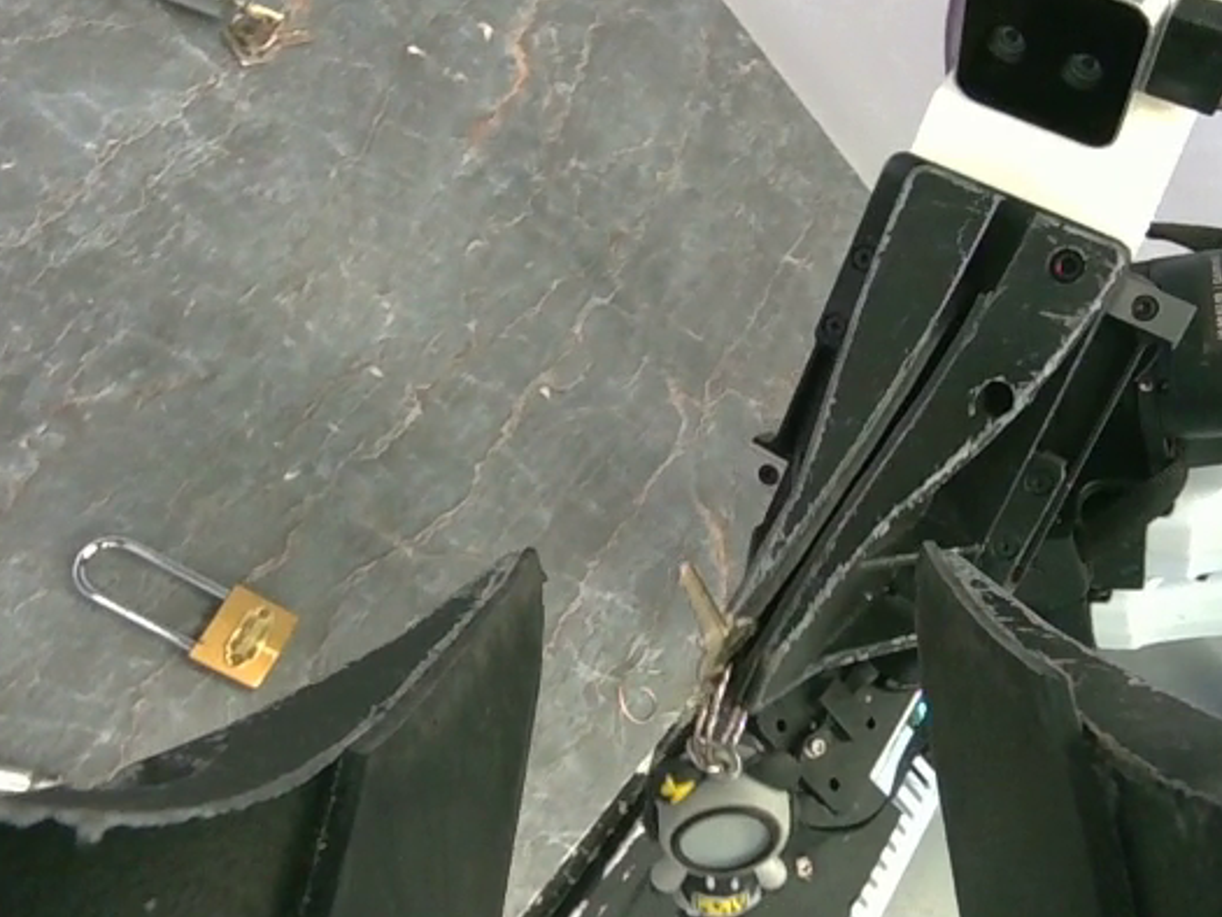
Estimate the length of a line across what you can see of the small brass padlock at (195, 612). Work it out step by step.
Physical span ≈ 7.6 cm
Edge pixels: (77, 553), (281, 655)
Span in the image = sqrt((281 - 77)^2 + (655 - 553)^2) = 228 px
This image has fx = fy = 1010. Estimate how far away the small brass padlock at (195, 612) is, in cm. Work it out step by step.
Distance = focal length * physical span / span in the image = 1010 * 7.6 / 228 = 33.7 cm
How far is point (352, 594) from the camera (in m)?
0.39
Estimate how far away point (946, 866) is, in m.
0.52
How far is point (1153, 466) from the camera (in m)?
0.32
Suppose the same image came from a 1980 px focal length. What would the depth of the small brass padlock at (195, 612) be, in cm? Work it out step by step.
Distance = focal length * physical span / span in the image = 1980 * 7.6 / 228 = 66.0 cm
